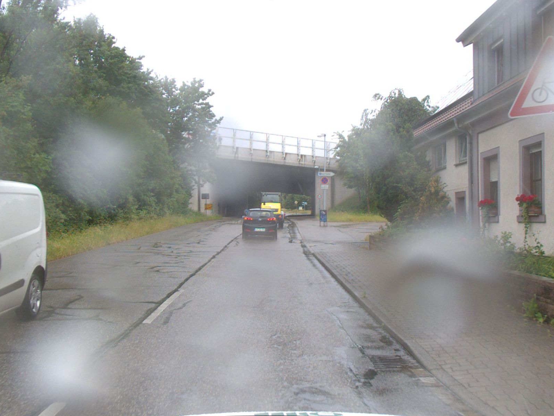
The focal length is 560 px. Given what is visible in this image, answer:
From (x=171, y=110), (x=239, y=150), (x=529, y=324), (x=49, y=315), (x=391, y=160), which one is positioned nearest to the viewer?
(x=529, y=324)

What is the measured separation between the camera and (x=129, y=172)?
3106 cm

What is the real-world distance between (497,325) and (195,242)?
1690cm

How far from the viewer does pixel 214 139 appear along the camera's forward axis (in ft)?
196

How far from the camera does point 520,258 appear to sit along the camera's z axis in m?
9.94

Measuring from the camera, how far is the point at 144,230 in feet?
95.2

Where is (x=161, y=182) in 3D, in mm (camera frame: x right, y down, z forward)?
(-8572, -1822, 41232)

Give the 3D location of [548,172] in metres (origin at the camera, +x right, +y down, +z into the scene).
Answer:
(5.77, -0.73, 11.96)

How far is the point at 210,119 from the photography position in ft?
202

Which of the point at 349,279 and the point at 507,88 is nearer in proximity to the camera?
the point at 507,88

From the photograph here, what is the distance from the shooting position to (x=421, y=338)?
248 inches

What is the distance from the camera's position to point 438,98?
5.85 meters

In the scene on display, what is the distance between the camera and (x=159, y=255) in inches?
666

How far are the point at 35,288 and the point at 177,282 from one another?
12.6 feet

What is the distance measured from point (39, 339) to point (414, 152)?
51.3ft

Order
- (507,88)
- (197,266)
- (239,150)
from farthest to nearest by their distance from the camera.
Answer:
1. (239,150)
2. (197,266)
3. (507,88)

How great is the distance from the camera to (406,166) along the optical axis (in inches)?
752

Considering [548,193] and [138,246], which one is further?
[138,246]

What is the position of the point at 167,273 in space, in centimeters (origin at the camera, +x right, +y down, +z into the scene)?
(-244, 139, 1240)

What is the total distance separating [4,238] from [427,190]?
12433 millimetres

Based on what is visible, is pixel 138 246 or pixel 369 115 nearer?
pixel 138 246

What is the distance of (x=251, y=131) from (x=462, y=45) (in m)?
69.2

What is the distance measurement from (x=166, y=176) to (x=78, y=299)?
33939mm
